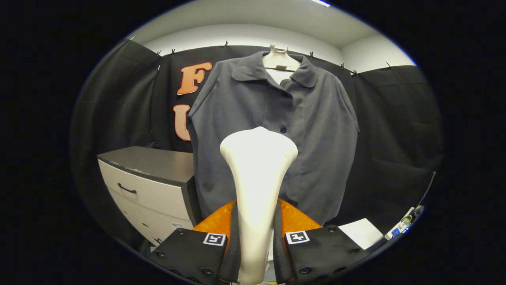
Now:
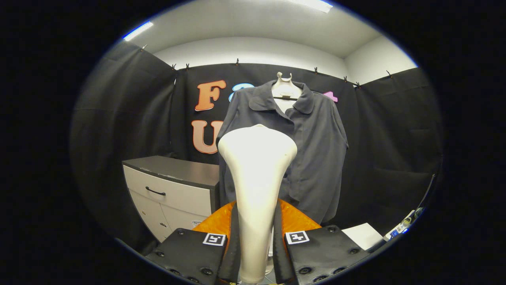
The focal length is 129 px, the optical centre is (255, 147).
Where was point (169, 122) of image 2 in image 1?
[151, 110]
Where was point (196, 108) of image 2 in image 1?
[178, 92]
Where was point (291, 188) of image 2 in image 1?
[289, 185]
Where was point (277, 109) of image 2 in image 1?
[269, 79]
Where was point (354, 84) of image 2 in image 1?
[351, 72]
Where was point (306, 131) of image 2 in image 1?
[308, 108]
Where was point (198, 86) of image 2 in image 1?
[182, 69]
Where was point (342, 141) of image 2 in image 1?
[353, 123]
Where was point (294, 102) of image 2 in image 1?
[291, 73]
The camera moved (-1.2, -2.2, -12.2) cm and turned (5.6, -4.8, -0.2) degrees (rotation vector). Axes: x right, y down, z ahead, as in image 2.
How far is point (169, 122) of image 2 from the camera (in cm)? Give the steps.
Same point in image 1: (151, 110)
Lens distortion: too large to triangulate
Depth ≈ 109.6 cm
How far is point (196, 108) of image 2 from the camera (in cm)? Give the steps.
Same point in image 1: (178, 92)
Lens distortion: too large to triangulate
Depth ≈ 109.2 cm
